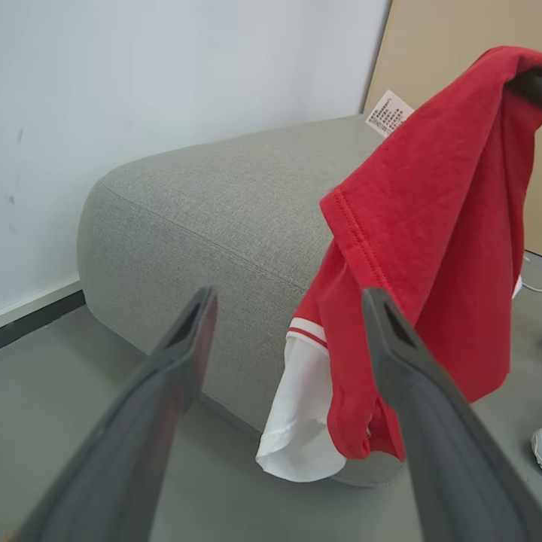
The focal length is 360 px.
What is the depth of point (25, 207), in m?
0.56
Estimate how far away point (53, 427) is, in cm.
53.0
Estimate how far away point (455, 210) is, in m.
0.22
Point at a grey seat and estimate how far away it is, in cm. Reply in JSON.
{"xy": [200, 215], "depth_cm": 45.1}
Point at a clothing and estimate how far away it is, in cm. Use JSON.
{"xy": [424, 209], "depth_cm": 22.4}
